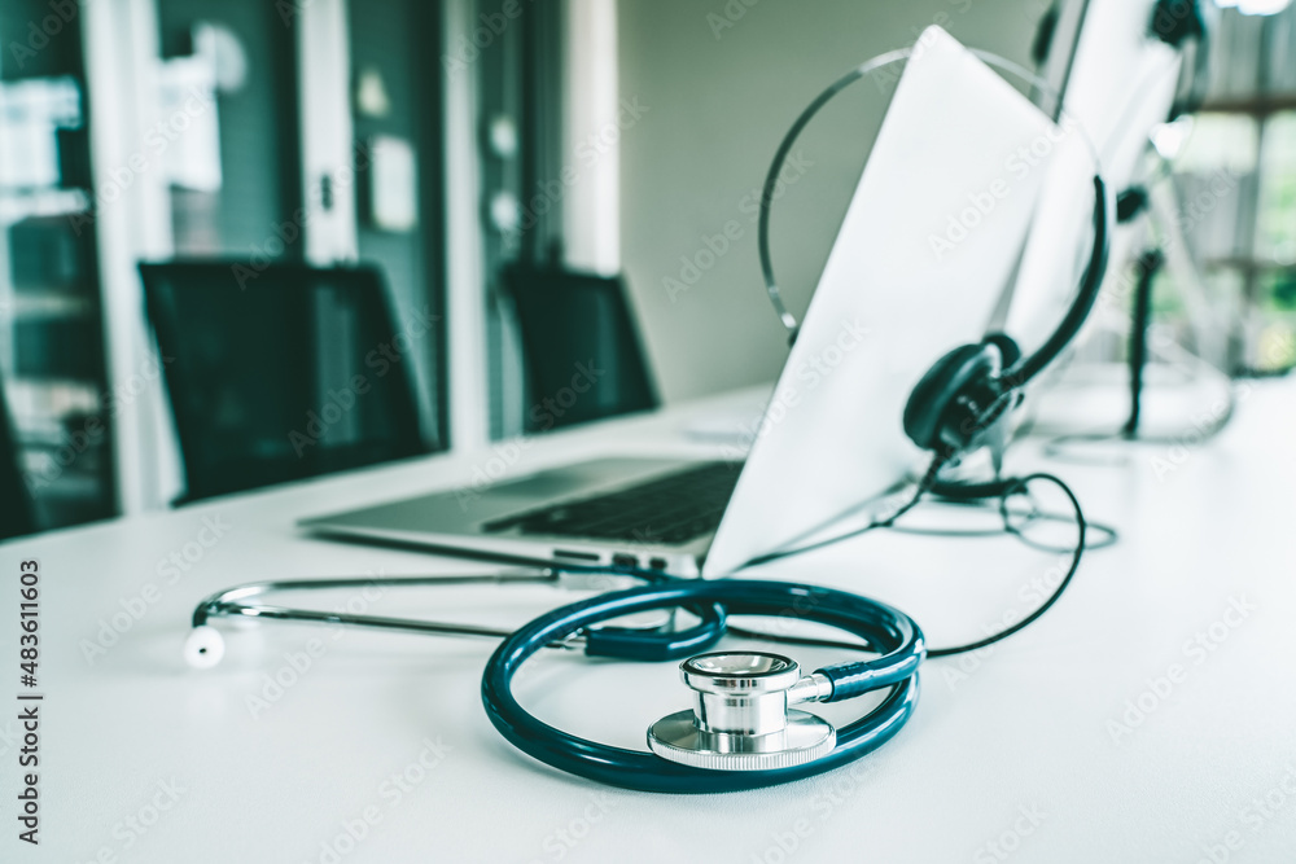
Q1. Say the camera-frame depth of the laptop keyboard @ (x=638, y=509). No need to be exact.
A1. Maybe 564 mm.

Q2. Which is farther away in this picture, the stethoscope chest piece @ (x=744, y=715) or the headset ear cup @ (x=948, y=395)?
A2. The headset ear cup is further away.

